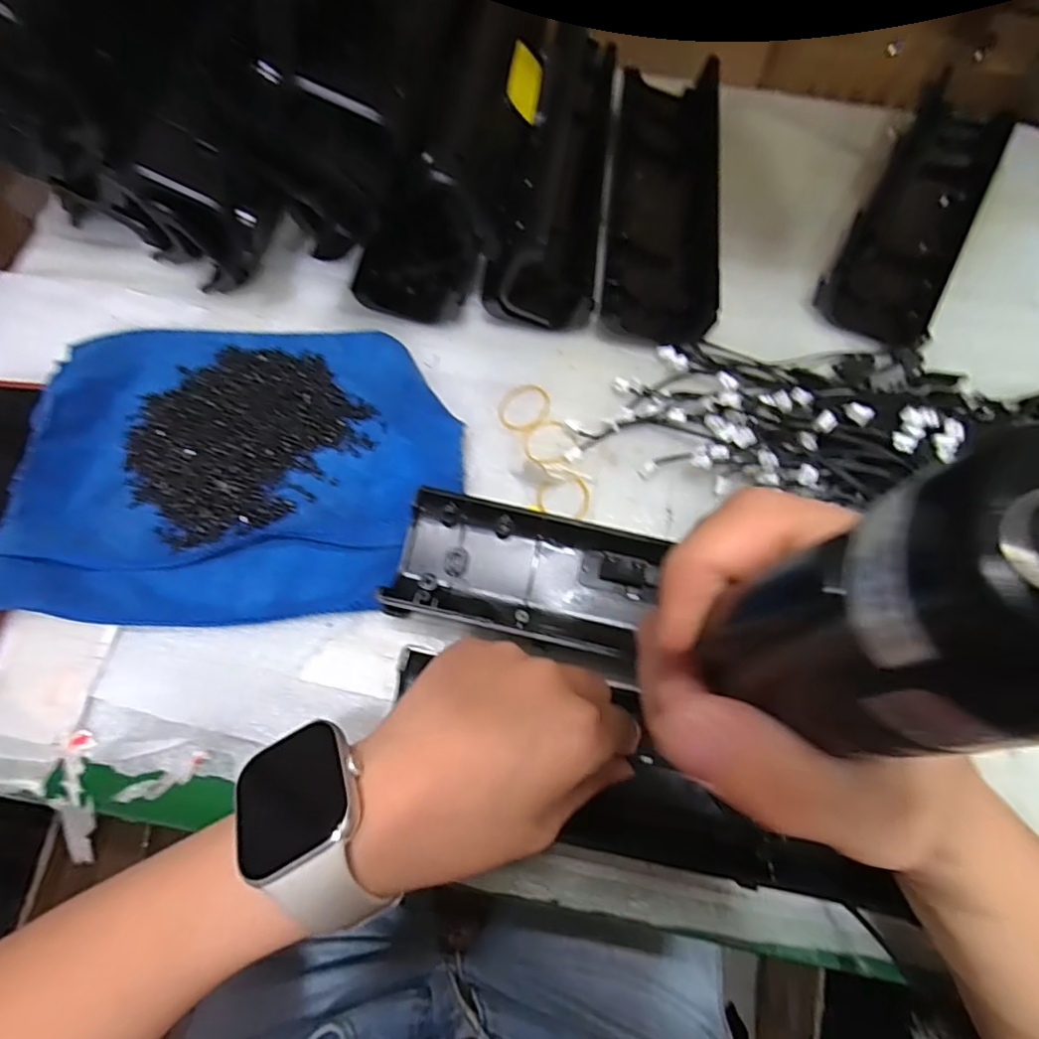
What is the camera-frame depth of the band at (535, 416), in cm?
35.6
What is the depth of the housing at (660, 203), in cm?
40.7
